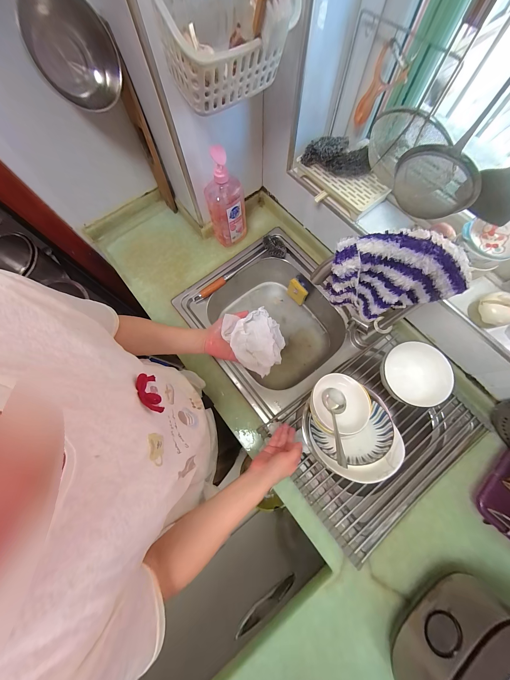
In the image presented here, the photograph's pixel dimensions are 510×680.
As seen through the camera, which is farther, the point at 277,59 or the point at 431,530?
the point at 431,530

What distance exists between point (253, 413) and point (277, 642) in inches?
17.56

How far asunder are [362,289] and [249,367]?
0.253 m

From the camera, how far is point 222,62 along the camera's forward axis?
1.103 feet

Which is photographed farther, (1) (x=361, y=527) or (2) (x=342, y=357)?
(2) (x=342, y=357)

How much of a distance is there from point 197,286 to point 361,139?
22.13 inches

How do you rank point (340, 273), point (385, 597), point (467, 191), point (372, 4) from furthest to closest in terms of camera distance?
point (385, 597) → point (372, 4) → point (467, 191) → point (340, 273)

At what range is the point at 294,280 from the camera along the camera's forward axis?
735 mm

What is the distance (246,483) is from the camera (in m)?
0.408

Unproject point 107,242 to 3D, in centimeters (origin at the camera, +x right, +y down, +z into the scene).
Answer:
(-50.1, -33.3, 77.1)

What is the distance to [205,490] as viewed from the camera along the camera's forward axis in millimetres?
480

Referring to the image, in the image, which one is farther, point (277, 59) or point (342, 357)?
point (342, 357)

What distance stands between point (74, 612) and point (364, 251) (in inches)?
17.43

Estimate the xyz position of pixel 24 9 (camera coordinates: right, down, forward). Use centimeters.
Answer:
(-38.2, -54.7, 37.5)

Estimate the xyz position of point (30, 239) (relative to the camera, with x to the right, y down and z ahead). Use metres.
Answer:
(-0.696, -0.312, 0.704)

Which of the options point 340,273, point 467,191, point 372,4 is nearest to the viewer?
point 340,273

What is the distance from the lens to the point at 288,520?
40.57 inches

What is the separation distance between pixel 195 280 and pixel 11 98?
0.496 m

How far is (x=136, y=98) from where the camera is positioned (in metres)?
0.498

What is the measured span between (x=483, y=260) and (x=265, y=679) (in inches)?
35.58

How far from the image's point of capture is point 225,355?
479 millimetres

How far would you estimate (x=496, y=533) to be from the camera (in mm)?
514

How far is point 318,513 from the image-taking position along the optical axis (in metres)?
0.522
